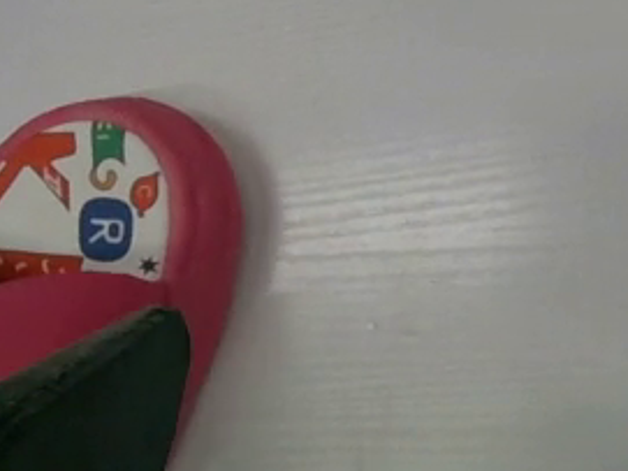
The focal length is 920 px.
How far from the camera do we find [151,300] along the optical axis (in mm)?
308

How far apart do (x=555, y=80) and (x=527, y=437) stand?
0.393 feet

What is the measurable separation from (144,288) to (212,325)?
0.096 ft

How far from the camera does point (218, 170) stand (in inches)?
12.81

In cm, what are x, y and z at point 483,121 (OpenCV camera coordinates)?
(5.8, -3.9, 31.0)

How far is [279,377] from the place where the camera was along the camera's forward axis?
33.1 cm

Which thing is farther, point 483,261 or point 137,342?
point 483,261

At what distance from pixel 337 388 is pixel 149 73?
0.458 ft

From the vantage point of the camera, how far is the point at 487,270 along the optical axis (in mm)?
305

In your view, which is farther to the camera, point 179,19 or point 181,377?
point 179,19

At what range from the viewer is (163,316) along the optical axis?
0.481 feet

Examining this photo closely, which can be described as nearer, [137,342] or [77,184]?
[137,342]

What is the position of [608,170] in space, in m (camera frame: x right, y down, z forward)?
(0.097, -0.021, 0.292)

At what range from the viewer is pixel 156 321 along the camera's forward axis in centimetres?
14.3

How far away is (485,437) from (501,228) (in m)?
0.069

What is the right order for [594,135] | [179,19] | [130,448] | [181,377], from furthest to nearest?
[179,19], [594,135], [181,377], [130,448]

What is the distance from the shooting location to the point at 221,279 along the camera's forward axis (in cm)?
32.2

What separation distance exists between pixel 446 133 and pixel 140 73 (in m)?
0.123

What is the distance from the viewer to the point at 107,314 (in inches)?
11.58

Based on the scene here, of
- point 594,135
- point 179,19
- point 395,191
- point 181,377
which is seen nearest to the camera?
point 181,377

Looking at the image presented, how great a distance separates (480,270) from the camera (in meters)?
0.306

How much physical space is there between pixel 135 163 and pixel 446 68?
0.109 meters

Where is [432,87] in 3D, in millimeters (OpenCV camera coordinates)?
(41, -52, 318)
